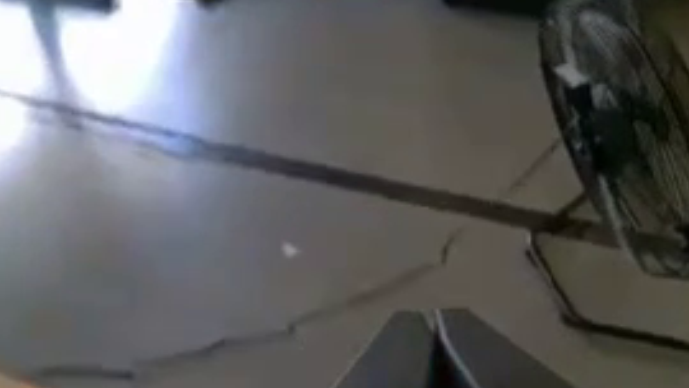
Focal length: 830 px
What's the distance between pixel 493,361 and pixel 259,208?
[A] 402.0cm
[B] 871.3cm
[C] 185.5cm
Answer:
C
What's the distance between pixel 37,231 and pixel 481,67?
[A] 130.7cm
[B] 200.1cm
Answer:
A
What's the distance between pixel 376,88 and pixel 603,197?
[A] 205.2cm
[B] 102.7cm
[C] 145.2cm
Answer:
B
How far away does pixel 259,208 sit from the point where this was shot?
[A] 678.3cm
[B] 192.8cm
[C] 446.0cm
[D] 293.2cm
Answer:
B
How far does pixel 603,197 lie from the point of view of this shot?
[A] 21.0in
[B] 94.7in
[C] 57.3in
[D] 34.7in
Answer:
C
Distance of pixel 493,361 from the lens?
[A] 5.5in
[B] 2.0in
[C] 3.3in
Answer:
C
